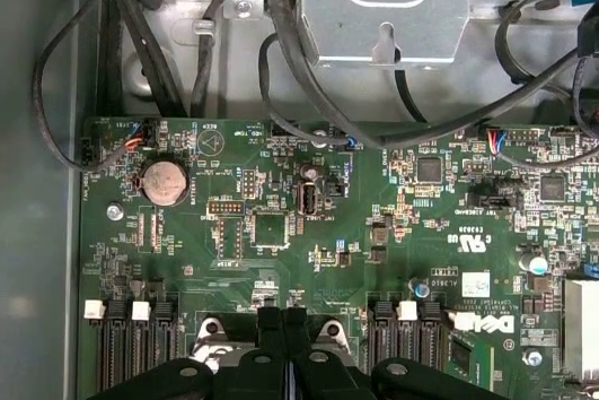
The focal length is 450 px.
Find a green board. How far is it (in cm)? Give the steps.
Pixel: (396, 218)
Opposite edges: (82, 203), (562, 281)
Size in the image = √((562 - 82)² + (281 - 203)²) = 486 px
Physical size ≈ 22.7 cm
Distance = focal length · physical size / size in the image = 450 · 22.7 / 486 = 21.0 cm
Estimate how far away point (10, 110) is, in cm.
15.4
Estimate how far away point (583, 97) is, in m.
0.222
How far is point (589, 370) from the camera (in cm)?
19.9
